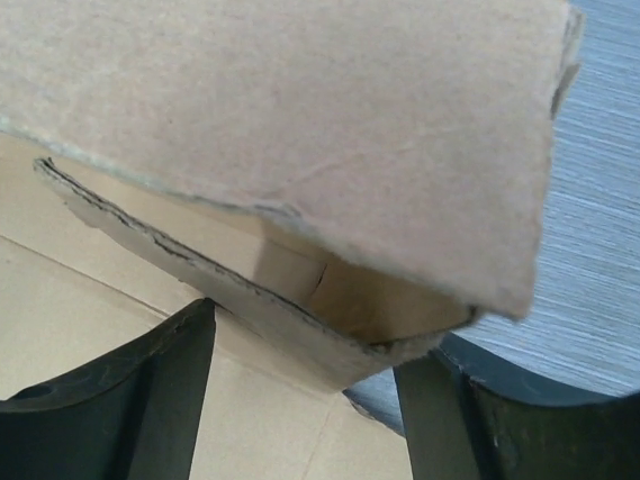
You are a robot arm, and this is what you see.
* **farther item, the surface at 483,424 vs the surface at 90,270:** surface at 90,270
* **the surface at 603,43 observed depth (millimetres):** 277
* **the surface at 71,398 depth value (millimetres):** 66
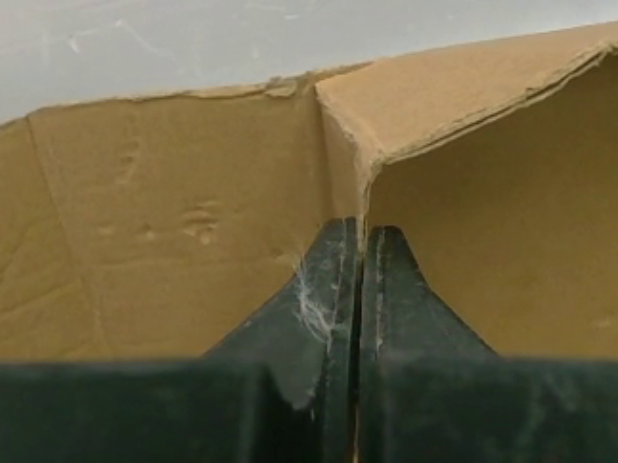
* **farther item, the surface at 67,54 vs the surface at 590,100:** surface at 67,54
* **the surface at 529,207 observed depth (millimetres):** 195
* **the surface at 184,261 depth value (millimetres):** 225
